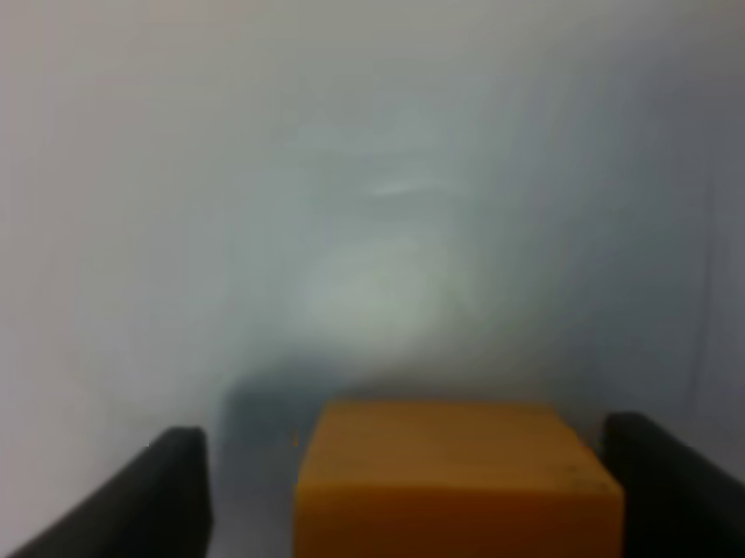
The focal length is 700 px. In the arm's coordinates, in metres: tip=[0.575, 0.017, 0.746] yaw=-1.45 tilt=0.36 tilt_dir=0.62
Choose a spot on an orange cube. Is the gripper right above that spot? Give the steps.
Orange cube: pixel (454, 481)
Going straight down, the gripper lands at: (397, 463)
Gap right in the picture ≈ 0.011 m
Gap up in the picture ≈ 0.009 m (measured parallel to the ground, though from here the point appears below the landing spot)
Picture right, in the arm's axes = (cos(yaw), sin(yaw)) = (cos(-1.45), sin(-1.45)) = (0.121, -0.993)
Picture up, in the arm's axes = (-sin(yaw), cos(yaw)) = (0.993, 0.121)
Move = gap right · picture right + gap up · picture up = 0.011 · (0.121, -0.993) + 0.009 · (0.993, 0.121) = (0.010, -0.010) m
Goal = tip + move = (0.575, 0.017) + (0.010, -0.010) = (0.585, 0.007) m
Length of the move = √(0.010² + (-0.010)²) = 0.014 m
Lined up (within 0.02 m)? 0.014 < 0.02, so yes
